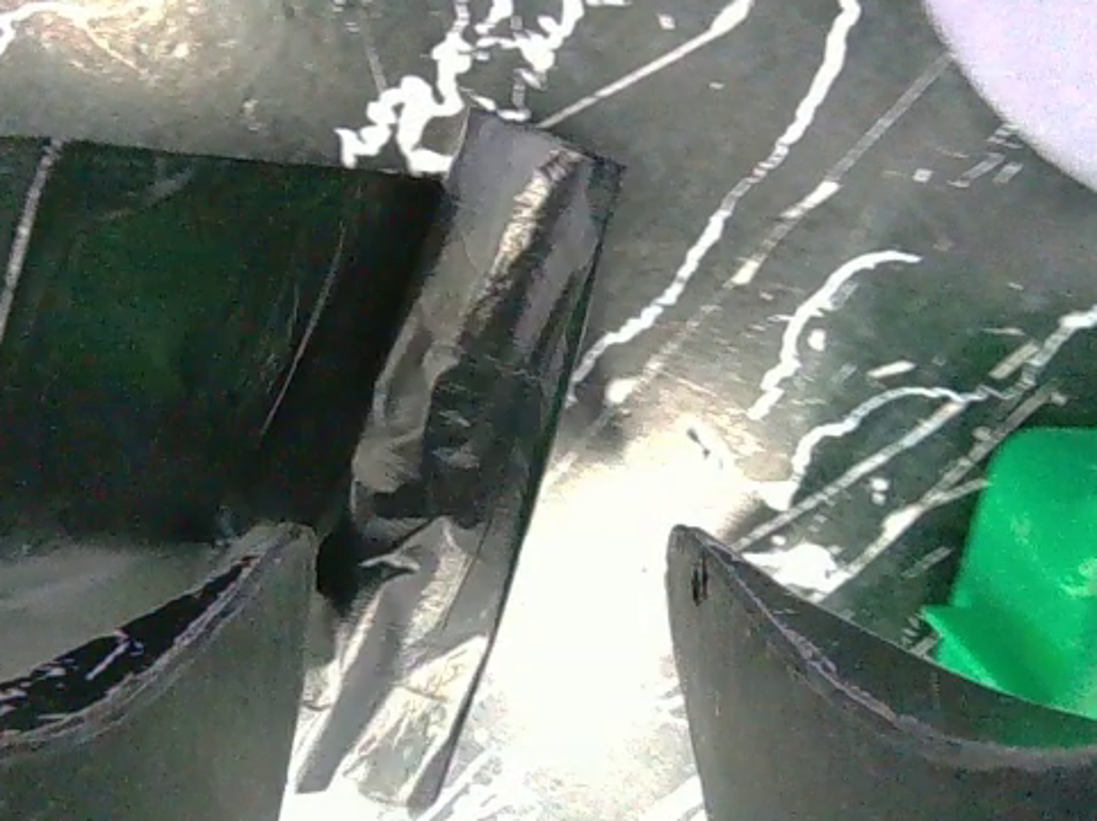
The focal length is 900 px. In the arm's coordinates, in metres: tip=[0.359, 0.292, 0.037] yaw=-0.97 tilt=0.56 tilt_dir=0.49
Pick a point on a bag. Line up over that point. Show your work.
Bag: at (461, 393)
Where the gripper would land: (491, 537)
Gap right in the image ≈ -0.004 m
Gap up in the image ≈ 0.026 m
Image right, in the arm's axes = (cos(yaw), sin(yaw)) = (cos(-0.97), sin(-0.97)) = (0.565, -0.825)
Image up, in the arm's axes = (-sin(yaw), cos(yaw)) = (0.825, 0.565)
Move = gap right * image right + gap up * image up = -0.004 * (0.565, -0.825) + 0.026 * (0.825, 0.565) = (0.019, 0.018) m
New position = tip + move = (0.359, 0.292) + (0.019, 0.018) = (0.378, 0.310) m
Length of the move = sqrt(0.019^2 + 0.018^2) = 0.026 m
Already lined up (within 0.02 m)? 0.026 >= 0.02, so no
